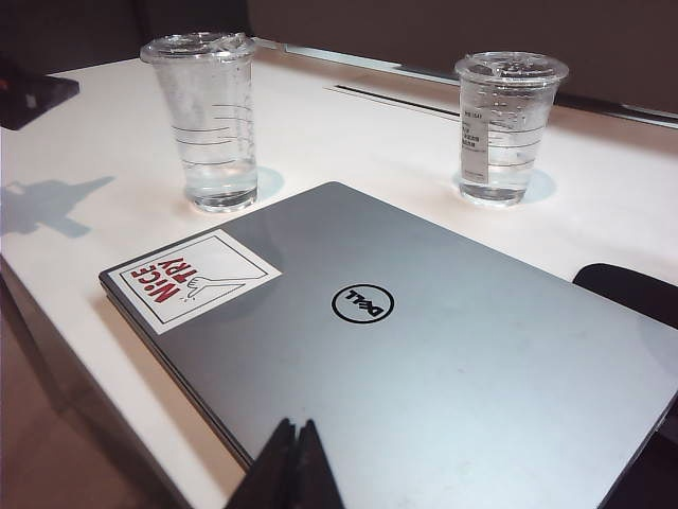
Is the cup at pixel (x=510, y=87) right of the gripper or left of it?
Hmm, right.

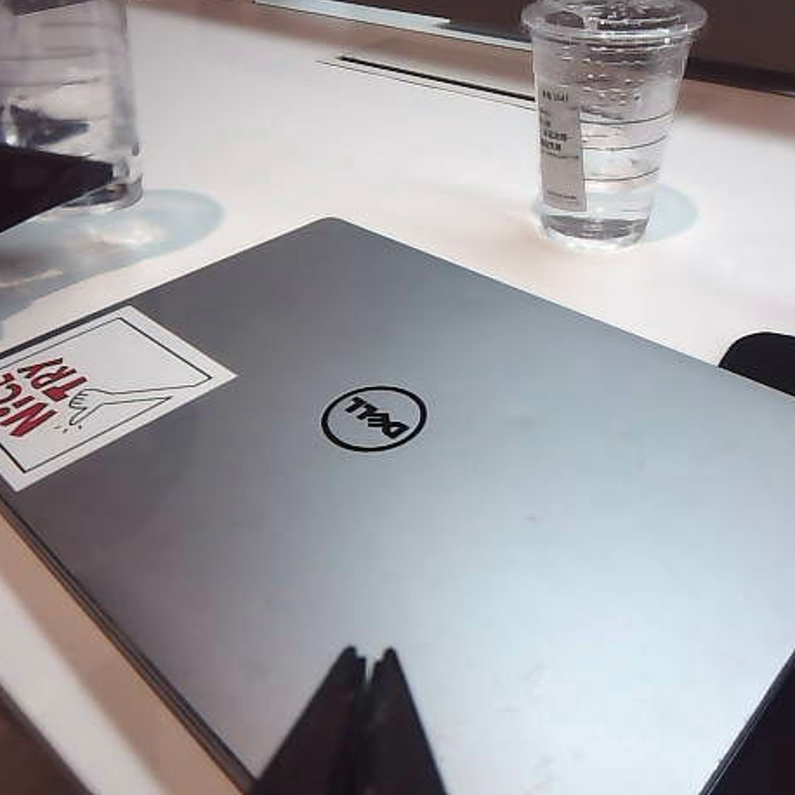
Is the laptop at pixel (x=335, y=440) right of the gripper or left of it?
Hmm, left.

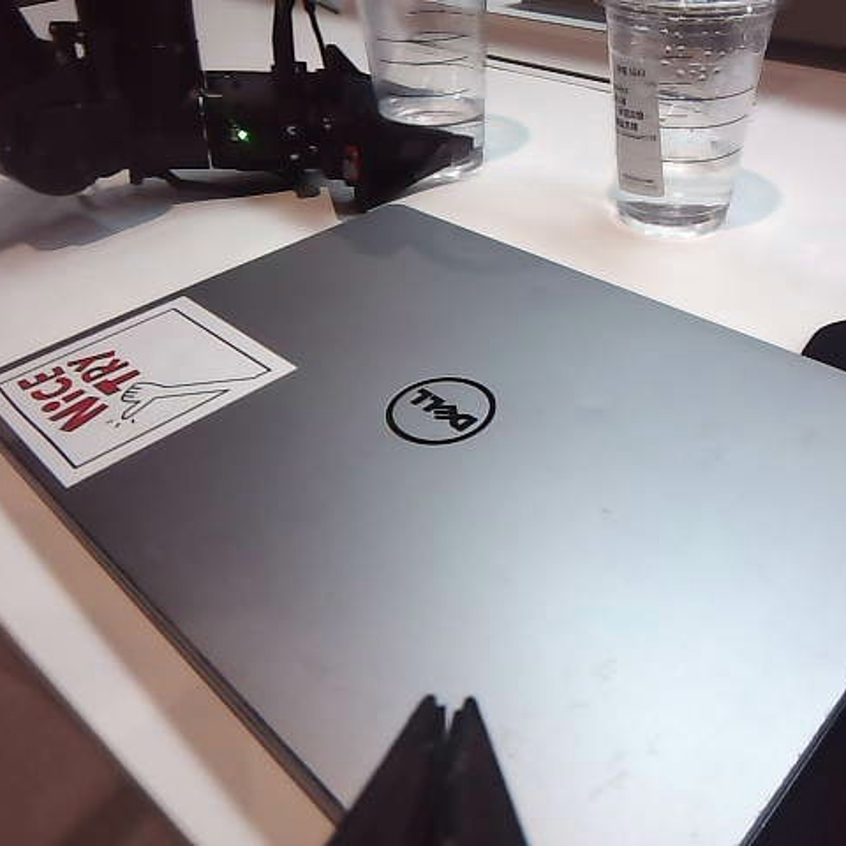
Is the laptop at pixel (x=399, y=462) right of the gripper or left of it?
Hmm, left.

